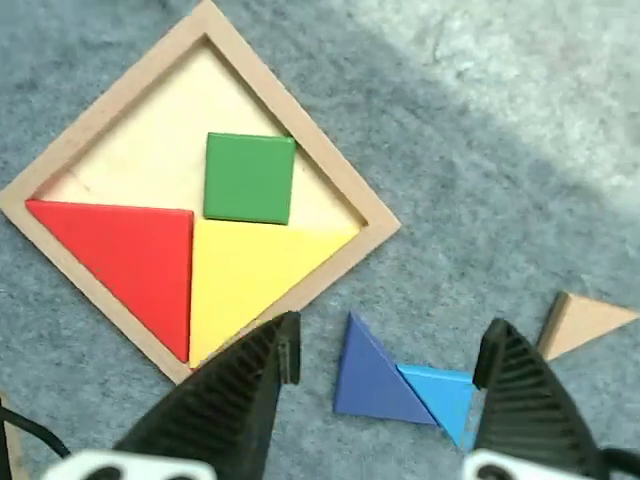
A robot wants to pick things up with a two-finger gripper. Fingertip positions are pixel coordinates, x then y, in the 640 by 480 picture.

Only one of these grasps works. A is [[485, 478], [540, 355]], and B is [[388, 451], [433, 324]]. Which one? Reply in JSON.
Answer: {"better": "B", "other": "misses"}

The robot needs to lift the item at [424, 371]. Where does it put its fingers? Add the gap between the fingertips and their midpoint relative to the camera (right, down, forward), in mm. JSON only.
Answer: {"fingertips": [[308, 362], [494, 402]], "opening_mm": 86, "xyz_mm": [32, 64, 205]}

